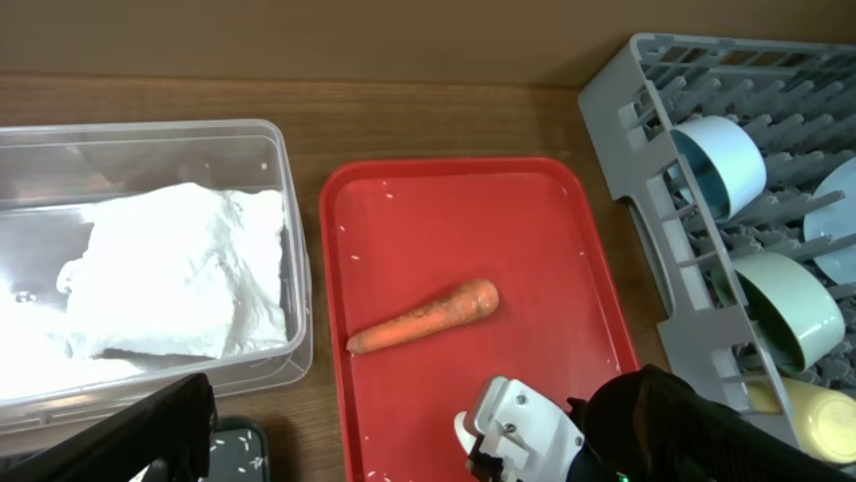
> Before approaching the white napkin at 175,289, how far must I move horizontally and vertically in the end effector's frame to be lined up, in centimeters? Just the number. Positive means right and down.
-19.1, 10.3
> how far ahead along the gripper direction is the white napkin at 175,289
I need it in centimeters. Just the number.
20.5
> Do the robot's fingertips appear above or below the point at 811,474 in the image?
above
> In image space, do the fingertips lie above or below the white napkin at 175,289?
below
